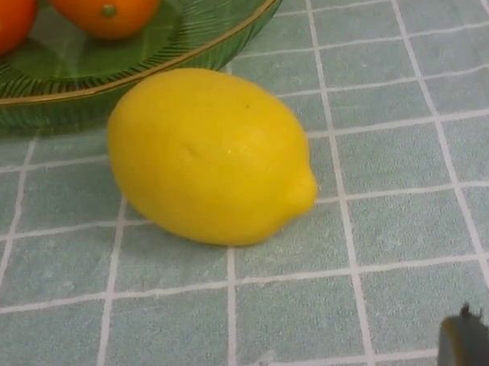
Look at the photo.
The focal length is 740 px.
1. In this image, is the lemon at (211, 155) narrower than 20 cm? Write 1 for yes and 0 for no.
1
